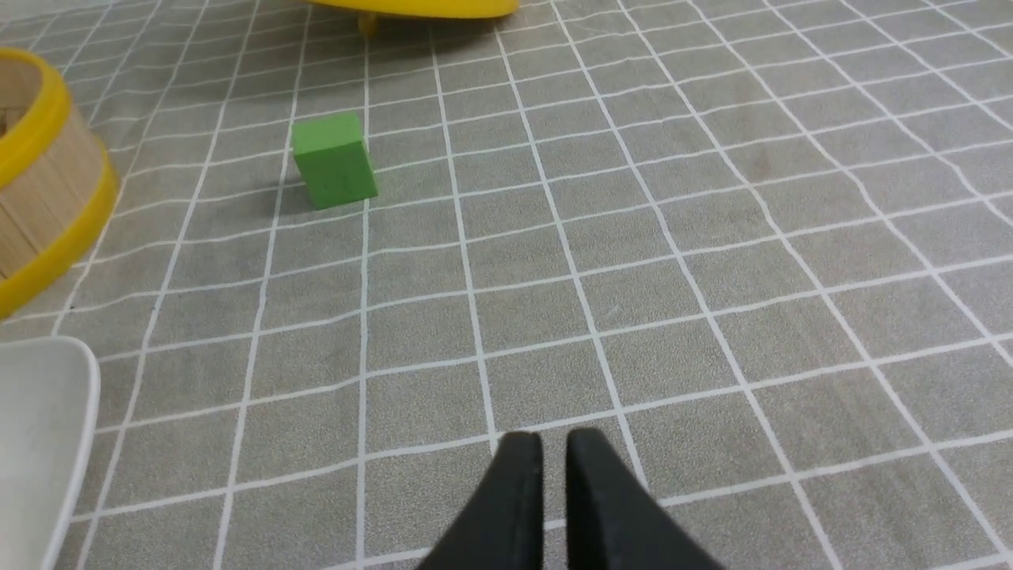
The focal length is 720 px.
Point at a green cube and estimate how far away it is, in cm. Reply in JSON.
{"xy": [328, 149], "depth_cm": 37.5}
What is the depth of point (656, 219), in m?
0.352
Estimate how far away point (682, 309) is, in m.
0.307
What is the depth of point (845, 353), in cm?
27.9
